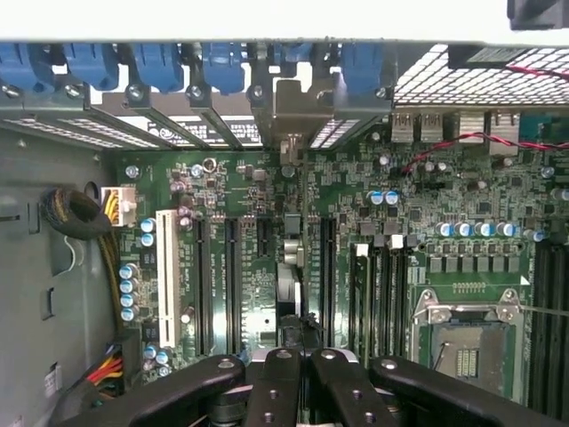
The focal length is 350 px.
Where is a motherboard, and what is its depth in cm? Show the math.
Pixel: (412, 260)
Edge pixels: (121, 244), (534, 267)
Span in the image = √((534 − 121)² + (267 − 244)²) = 414 px
True span ≈ 27.5 cm
Depth = focal length × true span / span in the image = 350 × 27.5 / 414 = 23.2 cm
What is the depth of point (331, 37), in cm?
7.5
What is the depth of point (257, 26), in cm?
7.4
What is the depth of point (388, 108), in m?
0.117
